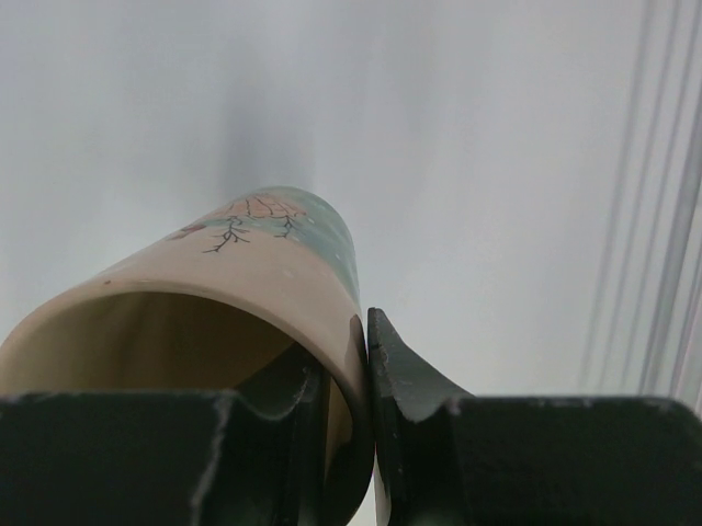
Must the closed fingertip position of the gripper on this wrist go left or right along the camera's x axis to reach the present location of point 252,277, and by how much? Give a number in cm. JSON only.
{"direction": "left", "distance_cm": 2.1}

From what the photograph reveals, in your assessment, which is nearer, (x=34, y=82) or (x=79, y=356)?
(x=79, y=356)

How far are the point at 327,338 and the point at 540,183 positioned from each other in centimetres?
24.0

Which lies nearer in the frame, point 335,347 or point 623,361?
point 335,347

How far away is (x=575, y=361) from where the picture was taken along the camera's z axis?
0.311 metres

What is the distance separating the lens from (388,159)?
0.942 ft

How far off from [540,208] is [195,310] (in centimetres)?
23.3

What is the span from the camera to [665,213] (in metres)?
0.287

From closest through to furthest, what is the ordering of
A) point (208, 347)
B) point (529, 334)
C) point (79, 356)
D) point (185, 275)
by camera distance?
point (185, 275), point (79, 356), point (208, 347), point (529, 334)

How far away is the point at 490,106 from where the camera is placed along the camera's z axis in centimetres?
27.8

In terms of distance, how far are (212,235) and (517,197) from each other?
230 millimetres

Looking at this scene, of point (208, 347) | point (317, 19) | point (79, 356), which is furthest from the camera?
point (317, 19)

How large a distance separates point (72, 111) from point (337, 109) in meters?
0.180

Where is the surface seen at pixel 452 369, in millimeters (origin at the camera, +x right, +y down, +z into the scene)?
(72, 76, 316)

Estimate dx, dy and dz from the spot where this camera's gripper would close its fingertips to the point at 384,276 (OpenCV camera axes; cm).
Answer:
(2.3, -1.0, 15.4)

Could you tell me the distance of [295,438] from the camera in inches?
2.32

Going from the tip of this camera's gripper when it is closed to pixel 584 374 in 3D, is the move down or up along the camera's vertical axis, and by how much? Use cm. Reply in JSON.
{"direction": "down", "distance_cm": 6.2}

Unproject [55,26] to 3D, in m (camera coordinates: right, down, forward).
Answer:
(-0.196, -0.157, 0.279)

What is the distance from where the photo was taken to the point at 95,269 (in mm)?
310

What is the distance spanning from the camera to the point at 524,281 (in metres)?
0.300

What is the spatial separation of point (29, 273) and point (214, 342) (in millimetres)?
240

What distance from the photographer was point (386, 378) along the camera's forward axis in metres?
0.085

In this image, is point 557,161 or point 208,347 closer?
point 208,347

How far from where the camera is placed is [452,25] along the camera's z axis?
269 mm

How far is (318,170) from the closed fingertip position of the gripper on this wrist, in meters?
0.165

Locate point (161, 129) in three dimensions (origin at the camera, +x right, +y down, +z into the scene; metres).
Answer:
(-0.131, -0.093, 0.289)

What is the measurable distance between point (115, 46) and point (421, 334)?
0.285 meters
